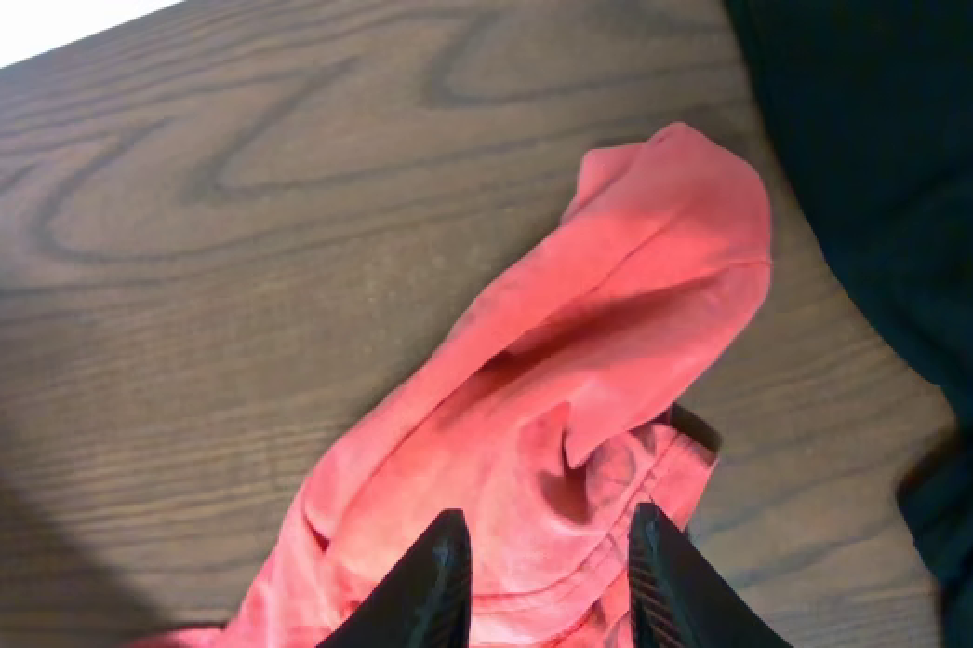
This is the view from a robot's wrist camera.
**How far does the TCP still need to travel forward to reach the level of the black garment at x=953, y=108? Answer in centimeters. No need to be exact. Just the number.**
18

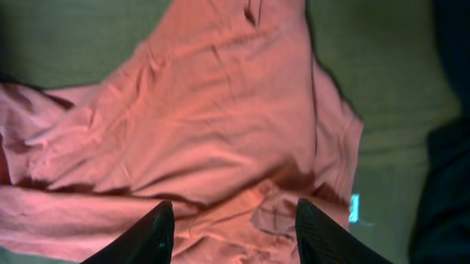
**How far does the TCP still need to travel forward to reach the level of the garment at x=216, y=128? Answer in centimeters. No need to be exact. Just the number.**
21

